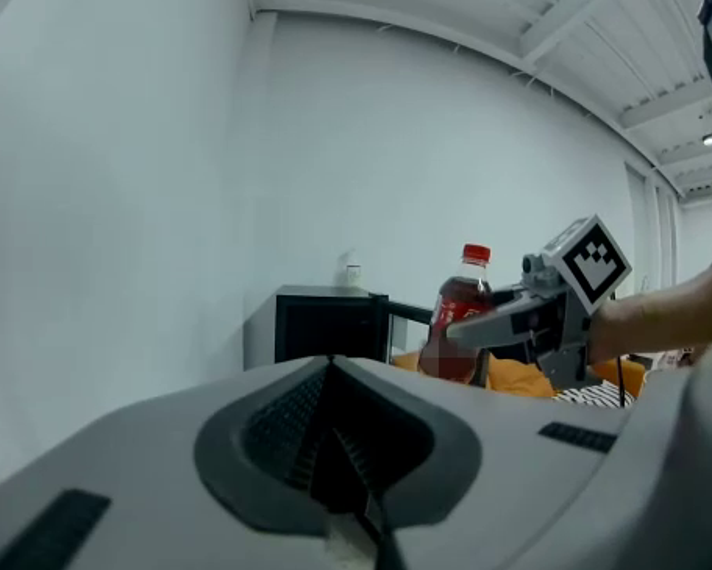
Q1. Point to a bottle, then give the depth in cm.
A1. (461,316), 23.1 centimetres

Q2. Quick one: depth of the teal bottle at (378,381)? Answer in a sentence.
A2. I can't spot any teal bottle.

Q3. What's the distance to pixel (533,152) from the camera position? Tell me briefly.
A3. Approximately 143.1 centimetres.

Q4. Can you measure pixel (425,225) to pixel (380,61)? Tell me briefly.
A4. Just about 108.2 centimetres.

